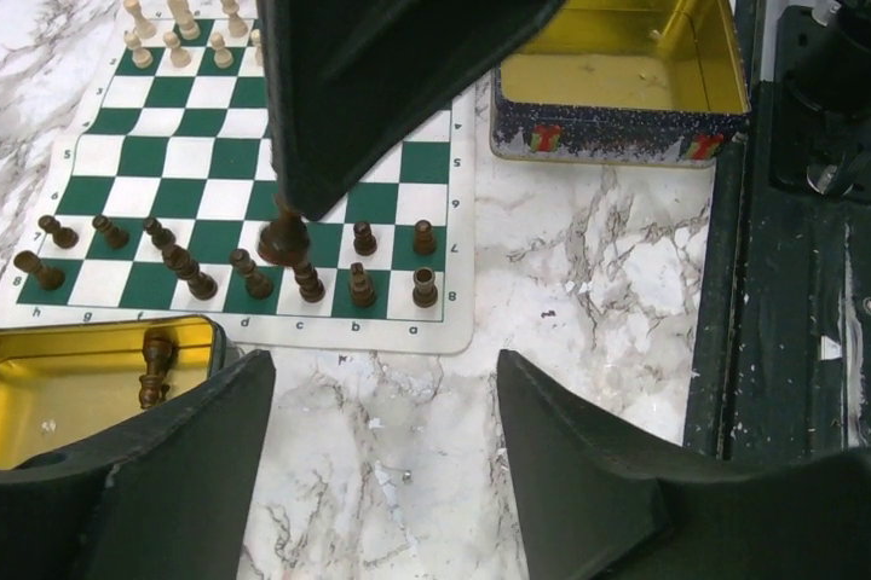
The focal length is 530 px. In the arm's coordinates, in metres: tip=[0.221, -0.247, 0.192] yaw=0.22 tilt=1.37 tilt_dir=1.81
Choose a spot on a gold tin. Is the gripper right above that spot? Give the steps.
Gold tin: pixel (12, 387)
Spot straight below the gripper: (415, 473)
Offset right in the image ≈ -0.259 m
Offset up in the image ≈ 0.055 m
Image right, in the arm's axes = (cos(yaw), sin(yaw)) = (cos(0.22), sin(0.22)) = (0.976, 0.218)
Image up, in the arm's axes = (-sin(yaw), cos(yaw)) = (-0.218, 0.976)
Move = offset right × image right + offset up × image up = -0.259 × (0.976, 0.218) + 0.055 × (-0.218, 0.976) = (-0.265, -0.003) m
Goal = tip + move = (0.221, -0.247) + (-0.265, -0.003) = (-0.044, -0.250) m
Length of the move = √((-0.265)² + (-0.003)²) = 0.265 m
Lined up (within 0.02 m)? 0.265 ≥ 0.02, so no
